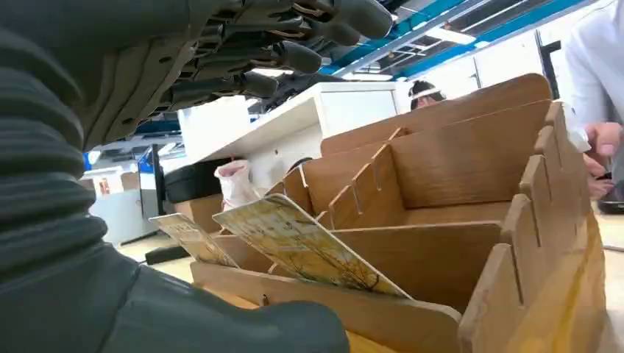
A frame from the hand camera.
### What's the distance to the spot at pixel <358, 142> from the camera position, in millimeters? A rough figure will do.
258 millimetres

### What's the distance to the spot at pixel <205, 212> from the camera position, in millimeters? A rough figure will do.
960 millimetres

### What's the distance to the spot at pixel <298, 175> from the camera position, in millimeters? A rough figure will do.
268 millimetres

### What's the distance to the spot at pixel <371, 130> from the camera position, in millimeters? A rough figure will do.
249 millimetres

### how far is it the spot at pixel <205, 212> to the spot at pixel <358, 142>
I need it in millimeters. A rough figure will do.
806 millimetres

